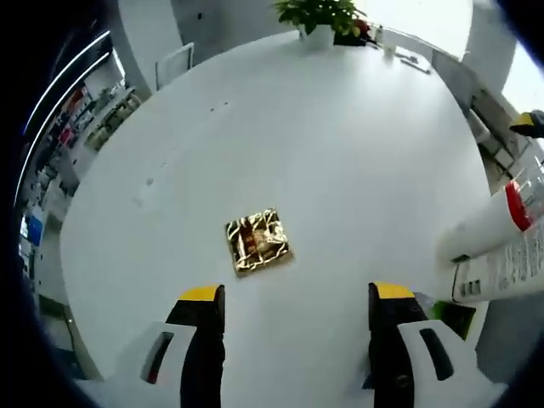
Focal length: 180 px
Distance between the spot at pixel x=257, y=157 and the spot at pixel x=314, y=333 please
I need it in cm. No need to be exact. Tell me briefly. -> distance from the spot at pixel x=257, y=157 to the spot at pixel x=314, y=333 is roughly 22 cm
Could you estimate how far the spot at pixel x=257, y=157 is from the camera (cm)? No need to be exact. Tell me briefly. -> The camera sees the spot at pixel x=257, y=157 at a depth of 24 cm.
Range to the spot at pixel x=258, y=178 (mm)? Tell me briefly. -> In camera coordinates, the spot at pixel x=258, y=178 has a depth of 223 mm.
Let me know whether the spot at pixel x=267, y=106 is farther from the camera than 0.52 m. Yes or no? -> No
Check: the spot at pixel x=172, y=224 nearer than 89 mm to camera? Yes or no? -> No
